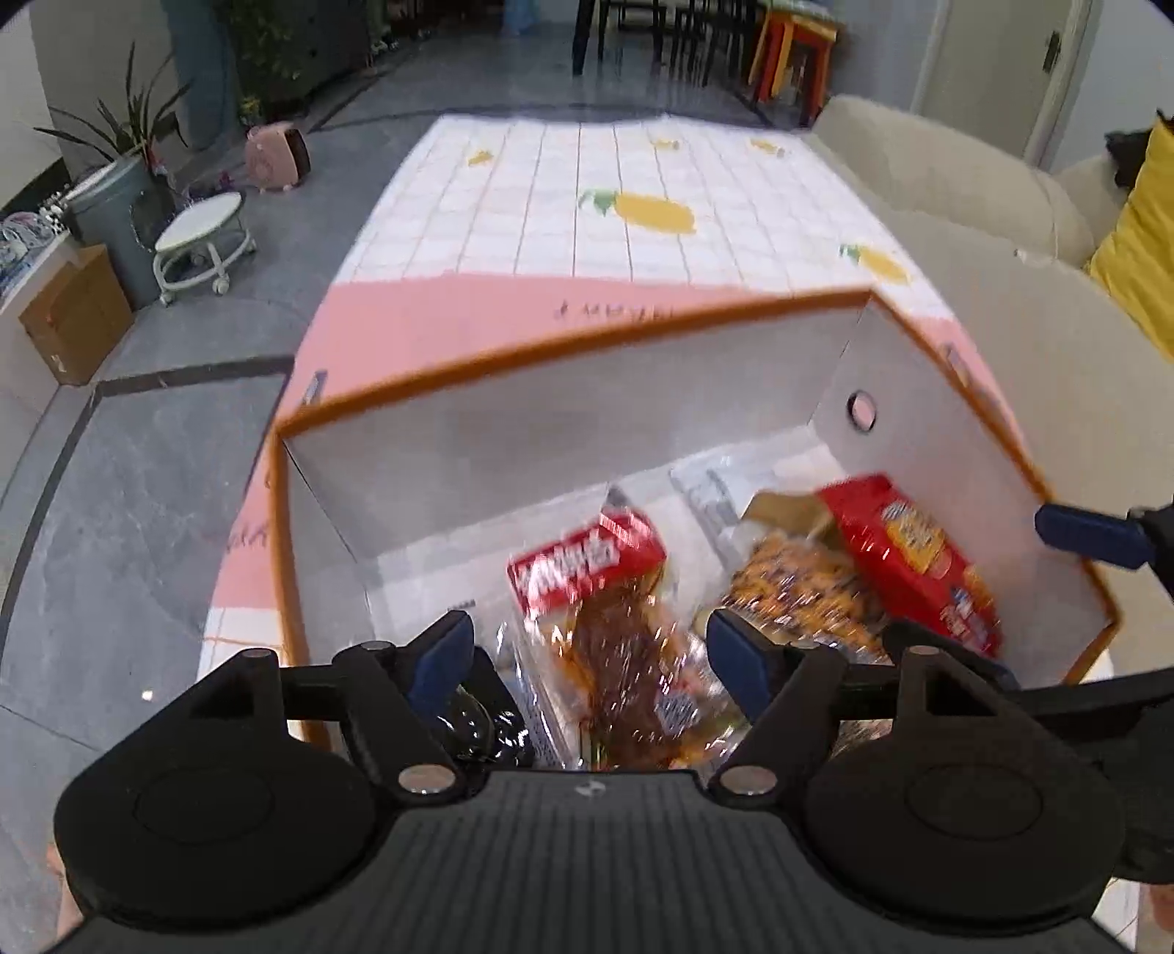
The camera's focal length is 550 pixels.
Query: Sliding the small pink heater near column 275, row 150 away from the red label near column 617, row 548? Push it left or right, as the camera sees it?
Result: left
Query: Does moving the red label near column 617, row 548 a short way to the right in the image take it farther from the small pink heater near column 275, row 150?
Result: yes
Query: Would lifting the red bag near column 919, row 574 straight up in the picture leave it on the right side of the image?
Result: yes
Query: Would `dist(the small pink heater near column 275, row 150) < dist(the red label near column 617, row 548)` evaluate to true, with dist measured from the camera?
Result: no
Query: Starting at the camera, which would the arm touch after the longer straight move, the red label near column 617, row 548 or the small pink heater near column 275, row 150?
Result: the small pink heater
